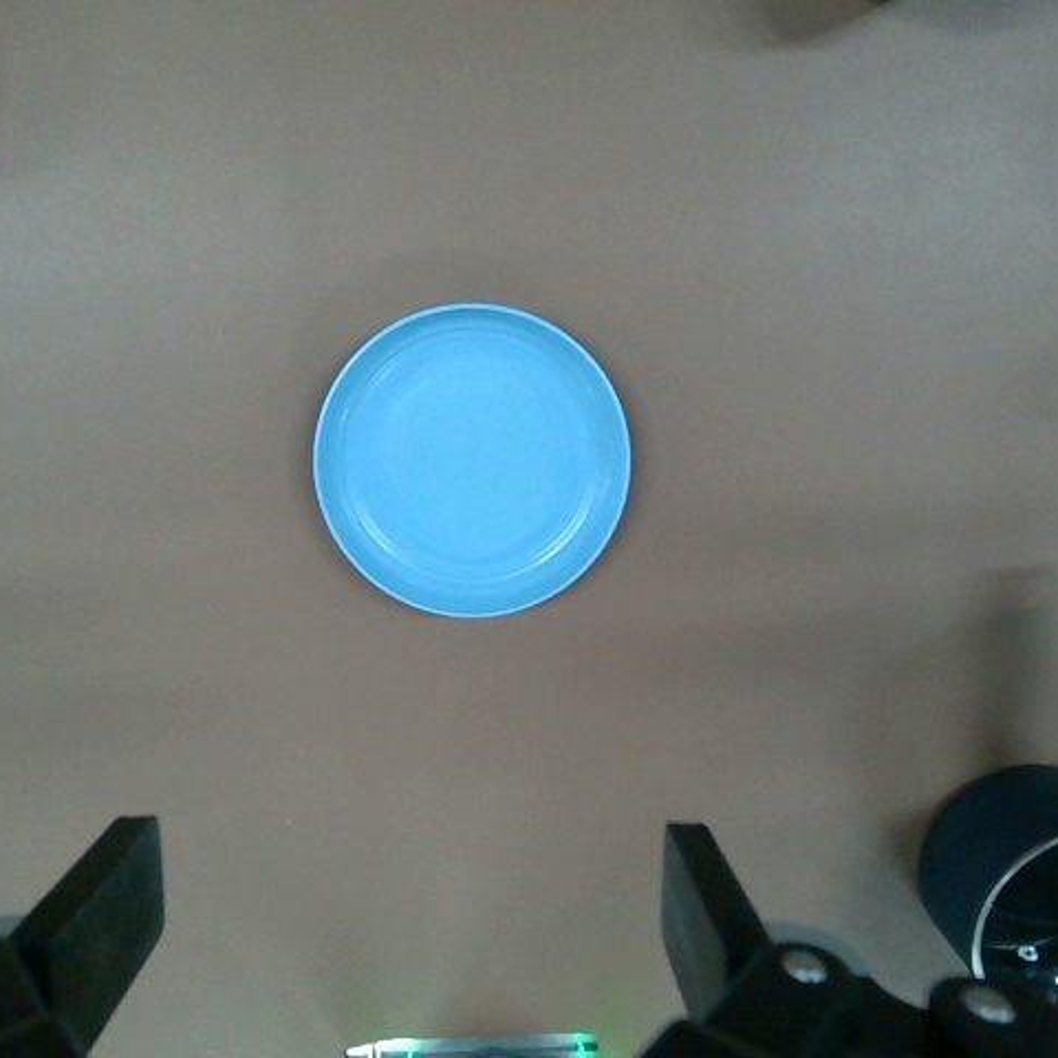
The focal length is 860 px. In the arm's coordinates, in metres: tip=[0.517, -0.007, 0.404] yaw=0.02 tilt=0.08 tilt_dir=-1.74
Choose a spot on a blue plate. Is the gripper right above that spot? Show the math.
Blue plate: at (472, 461)
Where the gripper would land: (463, 502)
Gap right in the image: about 0.006 m
Gap up in the image: about 0.027 m
Image right, in the arm's axes = (cos(yaw), sin(yaw)) = (cos(0.02), sin(0.02)) = (1.000, 0.020)
Image up, in the arm's axes = (-sin(yaw), cos(yaw)) = (-0.020, 1.000)
Move = gap right * image right + gap up * image up = 0.006 * (1.000, 0.020) + 0.027 * (-0.020, 1.000) = (0.005, 0.027) m
Target = tip + move = (0.517, -0.007) + (0.005, 0.027) = (0.522, 0.020) m
Distance to move = sqrt(0.005^2 + 0.027^2) = 0.027 m
Lined up (within 0.02 m)? 0.027 >= 0.02, so no
